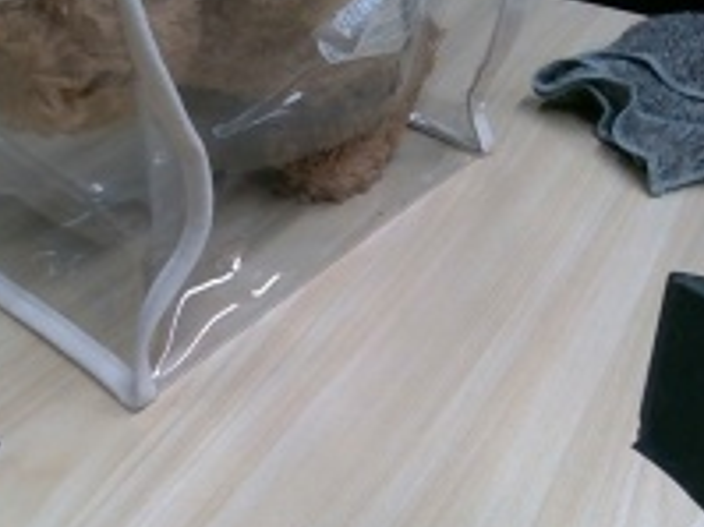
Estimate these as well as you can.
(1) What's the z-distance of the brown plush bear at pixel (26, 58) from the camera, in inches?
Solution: Around 8.5 inches.
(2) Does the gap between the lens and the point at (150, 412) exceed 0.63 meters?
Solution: No.
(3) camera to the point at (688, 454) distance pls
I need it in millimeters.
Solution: Around 95 millimeters.
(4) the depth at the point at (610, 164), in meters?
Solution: Around 0.425 meters.
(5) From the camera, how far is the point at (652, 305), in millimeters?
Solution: Around 341 millimeters.
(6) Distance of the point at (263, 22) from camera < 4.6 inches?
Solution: No.
